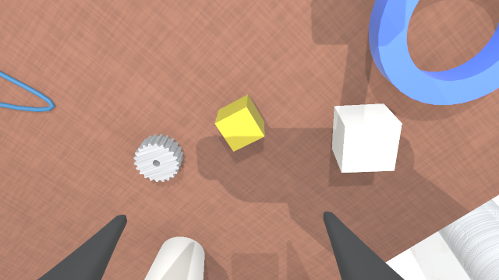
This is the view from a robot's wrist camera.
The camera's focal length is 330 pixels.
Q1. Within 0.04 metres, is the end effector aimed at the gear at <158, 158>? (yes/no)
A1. No

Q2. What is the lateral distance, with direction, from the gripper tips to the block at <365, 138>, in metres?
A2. 0.099 metres to the right

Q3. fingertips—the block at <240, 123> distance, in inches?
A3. 4.7 inches

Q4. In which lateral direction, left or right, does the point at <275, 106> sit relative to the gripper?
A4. Right

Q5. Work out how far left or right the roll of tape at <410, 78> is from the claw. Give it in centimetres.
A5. 13.0 centimetres to the right

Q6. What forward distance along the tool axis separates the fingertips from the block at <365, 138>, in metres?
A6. 0.103 metres

